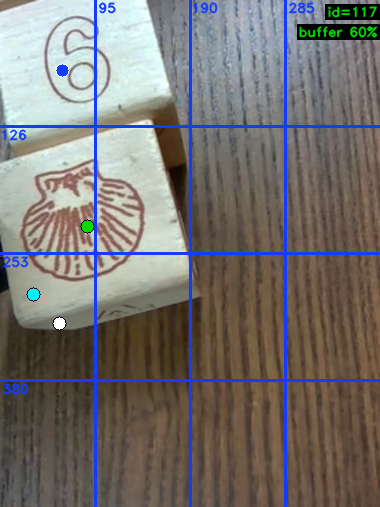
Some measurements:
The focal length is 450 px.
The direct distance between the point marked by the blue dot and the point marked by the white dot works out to 2 inches.
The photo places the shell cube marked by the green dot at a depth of 3 inches.
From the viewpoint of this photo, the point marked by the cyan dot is 3 inches away.
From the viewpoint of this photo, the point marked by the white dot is 3 inches away.
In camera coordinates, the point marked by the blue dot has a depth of 3 inches.
